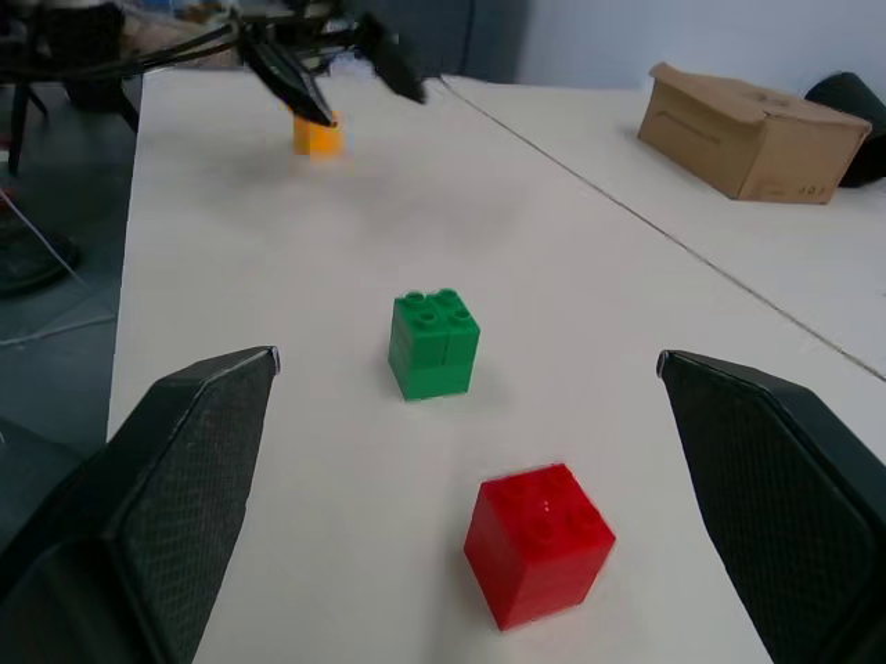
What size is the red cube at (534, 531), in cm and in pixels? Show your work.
Physical span ≈ 4.6 cm
Endpoints: (510, 477), (567, 607)
Span in the image = √((567 − 510)² + (607 − 477)²) = 142 px
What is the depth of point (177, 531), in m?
0.062
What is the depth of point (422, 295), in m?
0.245
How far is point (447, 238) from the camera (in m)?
0.381
